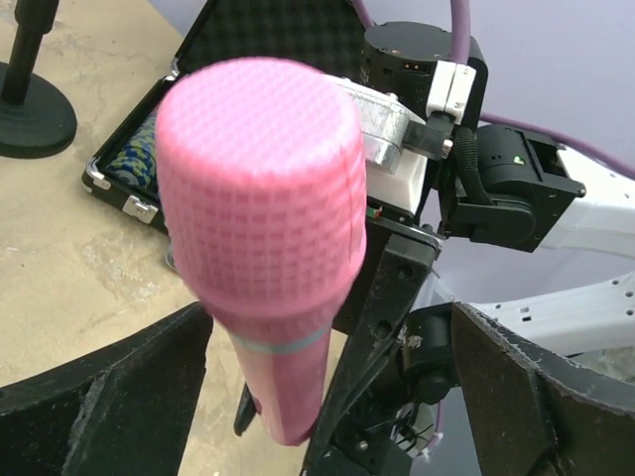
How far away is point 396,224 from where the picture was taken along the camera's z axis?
193 millimetres

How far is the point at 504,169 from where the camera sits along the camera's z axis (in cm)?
25.8

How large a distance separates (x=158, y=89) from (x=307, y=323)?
0.513 meters

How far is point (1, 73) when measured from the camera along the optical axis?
437mm

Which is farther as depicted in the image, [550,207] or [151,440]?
[550,207]

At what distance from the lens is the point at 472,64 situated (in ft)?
0.695

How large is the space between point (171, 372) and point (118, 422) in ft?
0.084

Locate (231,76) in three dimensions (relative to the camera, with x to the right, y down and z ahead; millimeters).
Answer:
(-15, -29, 78)

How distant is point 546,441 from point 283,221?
0.062 metres

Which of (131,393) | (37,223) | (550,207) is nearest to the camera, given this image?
(131,393)

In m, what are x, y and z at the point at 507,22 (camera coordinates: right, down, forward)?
(0.242, -0.276, 0.523)

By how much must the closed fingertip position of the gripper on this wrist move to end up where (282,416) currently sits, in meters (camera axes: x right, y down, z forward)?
(-0.019, 0.046, 0.025)

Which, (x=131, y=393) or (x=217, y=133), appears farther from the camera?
(x=131, y=393)

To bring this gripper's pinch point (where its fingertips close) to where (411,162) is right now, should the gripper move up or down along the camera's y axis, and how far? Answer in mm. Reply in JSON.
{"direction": "up", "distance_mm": 58}

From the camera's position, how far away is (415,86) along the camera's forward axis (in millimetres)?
212

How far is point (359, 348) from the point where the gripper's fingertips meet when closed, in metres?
0.064

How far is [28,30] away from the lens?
14.40 inches

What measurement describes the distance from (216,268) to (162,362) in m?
0.047

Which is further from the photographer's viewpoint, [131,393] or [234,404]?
[234,404]

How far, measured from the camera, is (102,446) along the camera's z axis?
0.086 m

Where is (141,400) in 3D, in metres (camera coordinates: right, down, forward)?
(-0.040, 0.037, 0.101)

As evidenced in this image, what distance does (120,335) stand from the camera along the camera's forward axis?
1.265ft

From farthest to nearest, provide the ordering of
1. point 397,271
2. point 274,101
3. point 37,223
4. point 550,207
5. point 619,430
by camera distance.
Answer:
point 37,223
point 550,207
point 397,271
point 274,101
point 619,430

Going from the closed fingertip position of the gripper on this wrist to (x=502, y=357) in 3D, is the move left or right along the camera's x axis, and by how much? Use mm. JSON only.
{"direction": "right", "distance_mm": 38}

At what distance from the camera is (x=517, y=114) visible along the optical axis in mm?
572

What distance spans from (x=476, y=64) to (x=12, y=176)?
406 mm

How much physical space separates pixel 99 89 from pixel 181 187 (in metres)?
0.536
